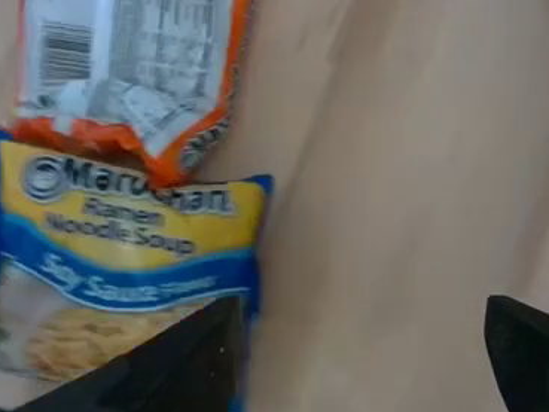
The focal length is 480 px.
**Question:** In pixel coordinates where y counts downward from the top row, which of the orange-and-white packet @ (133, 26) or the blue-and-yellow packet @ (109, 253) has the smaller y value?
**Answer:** the orange-and-white packet

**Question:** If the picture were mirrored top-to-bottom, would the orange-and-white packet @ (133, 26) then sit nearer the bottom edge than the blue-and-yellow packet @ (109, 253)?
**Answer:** yes

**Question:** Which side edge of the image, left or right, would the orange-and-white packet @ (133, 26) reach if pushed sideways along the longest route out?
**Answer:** right

